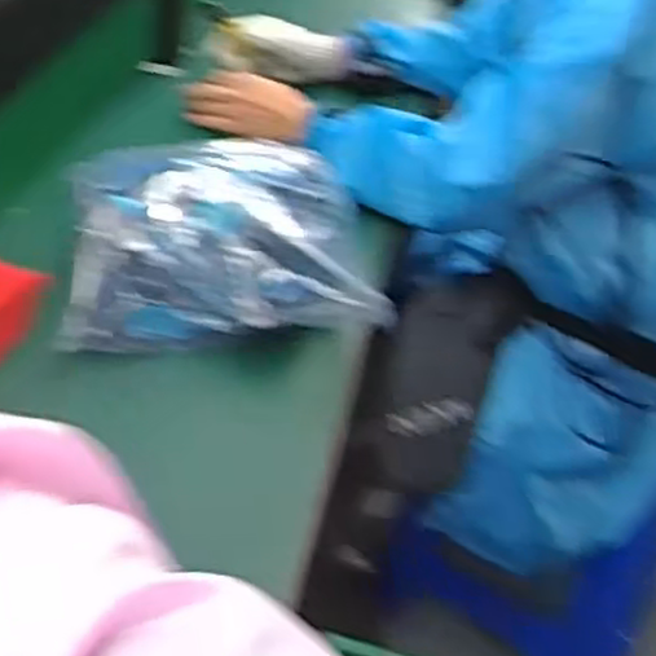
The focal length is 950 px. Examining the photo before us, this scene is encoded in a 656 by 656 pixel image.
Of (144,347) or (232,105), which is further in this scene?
(232,105)

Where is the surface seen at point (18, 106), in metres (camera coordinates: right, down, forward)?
(-0.391, -0.280, 1.145)

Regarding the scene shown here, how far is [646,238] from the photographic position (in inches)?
38.84

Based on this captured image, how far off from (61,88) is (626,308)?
2.389 feet

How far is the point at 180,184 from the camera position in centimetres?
82.2

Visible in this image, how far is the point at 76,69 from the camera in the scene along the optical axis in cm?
123.1

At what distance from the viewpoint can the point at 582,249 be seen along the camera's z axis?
3.483 feet

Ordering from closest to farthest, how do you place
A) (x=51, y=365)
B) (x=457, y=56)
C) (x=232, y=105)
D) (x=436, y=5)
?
(x=51, y=365) < (x=232, y=105) < (x=457, y=56) < (x=436, y=5)

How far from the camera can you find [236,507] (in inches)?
28.61

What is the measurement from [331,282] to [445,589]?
0.760m

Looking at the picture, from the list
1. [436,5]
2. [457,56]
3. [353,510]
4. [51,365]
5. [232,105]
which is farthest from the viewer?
[436,5]

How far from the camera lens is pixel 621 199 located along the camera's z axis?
98.6 cm

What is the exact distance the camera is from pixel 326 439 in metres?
0.752

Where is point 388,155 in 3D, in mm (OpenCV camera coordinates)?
(63, -184, 1009)

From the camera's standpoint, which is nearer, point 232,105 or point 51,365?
point 51,365

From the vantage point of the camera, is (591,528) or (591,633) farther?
(591,633)

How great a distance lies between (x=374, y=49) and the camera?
124.9 centimetres

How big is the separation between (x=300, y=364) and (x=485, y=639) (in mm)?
787

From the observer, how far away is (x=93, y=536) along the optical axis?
286 mm

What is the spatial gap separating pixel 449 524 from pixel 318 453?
44.4 centimetres

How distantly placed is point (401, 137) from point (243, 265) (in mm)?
303

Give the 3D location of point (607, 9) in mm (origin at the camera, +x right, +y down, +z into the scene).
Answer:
(272, -314, 946)

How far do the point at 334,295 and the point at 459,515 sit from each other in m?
0.449
